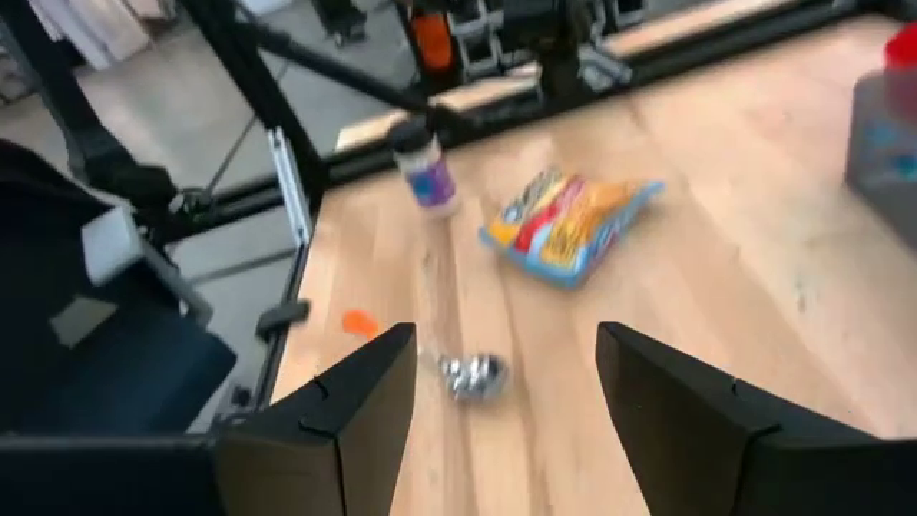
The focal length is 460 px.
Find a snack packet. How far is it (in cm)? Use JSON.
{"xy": [569, 221], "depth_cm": 39.7}
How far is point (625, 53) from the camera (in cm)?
64.2
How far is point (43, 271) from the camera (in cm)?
103.1
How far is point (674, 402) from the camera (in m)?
0.074
